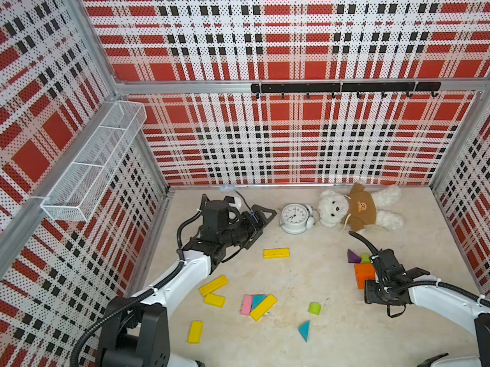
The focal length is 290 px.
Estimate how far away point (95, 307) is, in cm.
83.1
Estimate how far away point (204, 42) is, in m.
0.825
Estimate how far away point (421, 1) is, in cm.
75.2
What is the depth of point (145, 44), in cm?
83.0
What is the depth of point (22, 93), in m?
0.614
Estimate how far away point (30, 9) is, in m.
0.638
